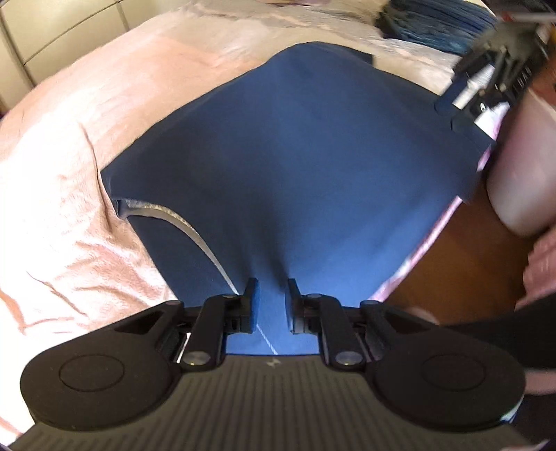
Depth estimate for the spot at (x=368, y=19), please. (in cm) Its depth is about 52.2 cm.
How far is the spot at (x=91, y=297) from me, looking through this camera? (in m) 0.223 m from the camera.
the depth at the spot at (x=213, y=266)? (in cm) About 21.2 cm from the camera.
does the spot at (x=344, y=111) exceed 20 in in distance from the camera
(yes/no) No.
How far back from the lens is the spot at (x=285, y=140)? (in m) It's roughly 0.258 m from the lens.
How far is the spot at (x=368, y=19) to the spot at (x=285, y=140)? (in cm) About 63.1 cm, straight-line.
